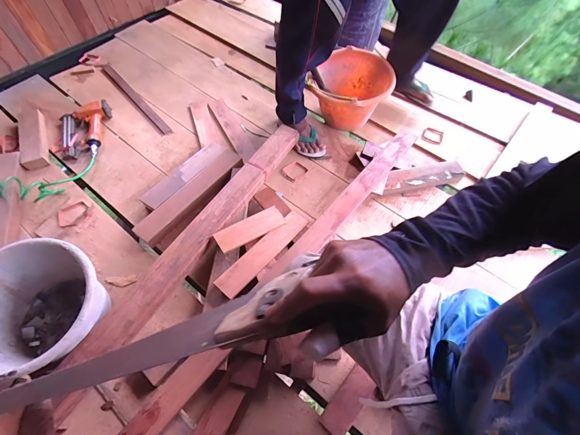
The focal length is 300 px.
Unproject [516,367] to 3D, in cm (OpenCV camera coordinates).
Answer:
(20.0, 13.2, 26.1)

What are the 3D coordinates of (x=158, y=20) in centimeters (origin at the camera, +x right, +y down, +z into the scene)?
(-69.0, -103.6, 156.0)

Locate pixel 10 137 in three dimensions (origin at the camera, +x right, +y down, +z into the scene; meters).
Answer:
(-1.029, -0.294, 1.092)

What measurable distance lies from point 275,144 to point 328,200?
26.3cm

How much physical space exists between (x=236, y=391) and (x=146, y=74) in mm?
1336

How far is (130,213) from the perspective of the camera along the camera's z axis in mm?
961

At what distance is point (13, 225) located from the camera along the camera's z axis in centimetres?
89.0

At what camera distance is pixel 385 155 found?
1.013 m

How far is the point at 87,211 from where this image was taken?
0.943m

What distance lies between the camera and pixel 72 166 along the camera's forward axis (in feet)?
3.422

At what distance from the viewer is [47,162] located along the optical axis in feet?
3.422

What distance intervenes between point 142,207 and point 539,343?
101.1 cm

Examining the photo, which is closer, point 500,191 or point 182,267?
point 500,191

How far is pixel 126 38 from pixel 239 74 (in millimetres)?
625

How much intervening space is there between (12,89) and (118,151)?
0.659m

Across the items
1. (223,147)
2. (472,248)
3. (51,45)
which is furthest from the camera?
(51,45)

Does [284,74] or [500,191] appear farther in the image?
[284,74]

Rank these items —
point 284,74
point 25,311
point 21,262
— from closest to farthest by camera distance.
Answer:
point 21,262, point 25,311, point 284,74

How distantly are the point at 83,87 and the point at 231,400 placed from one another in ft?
4.451

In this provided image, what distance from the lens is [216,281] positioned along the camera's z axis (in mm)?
766

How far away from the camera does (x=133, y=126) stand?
115.5 cm

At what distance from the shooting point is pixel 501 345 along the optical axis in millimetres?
318

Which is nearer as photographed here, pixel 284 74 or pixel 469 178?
pixel 284 74
